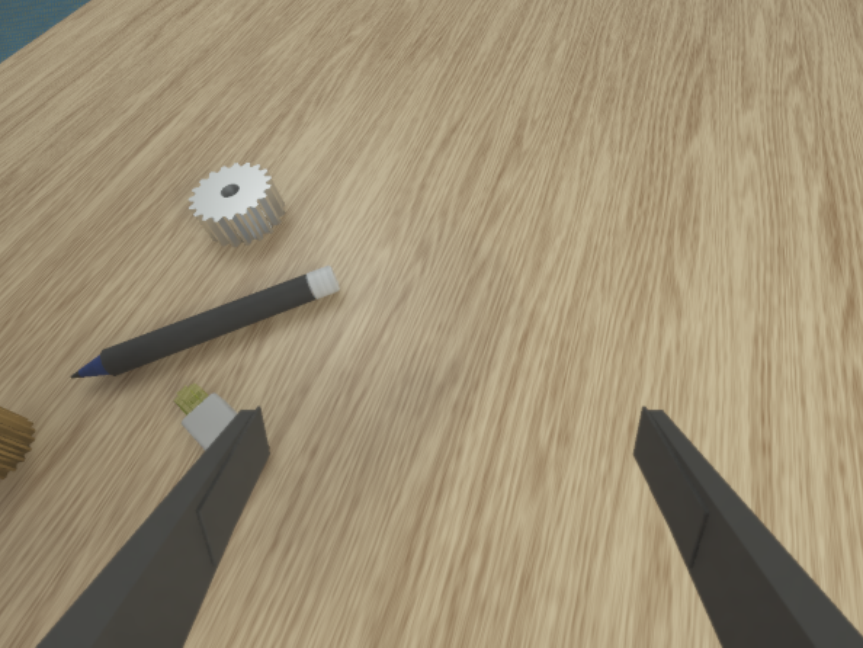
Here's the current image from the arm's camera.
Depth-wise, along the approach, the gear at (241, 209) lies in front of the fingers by 15.7 centimeters.
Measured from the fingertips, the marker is 15.8 centimeters away.
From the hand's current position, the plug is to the left.
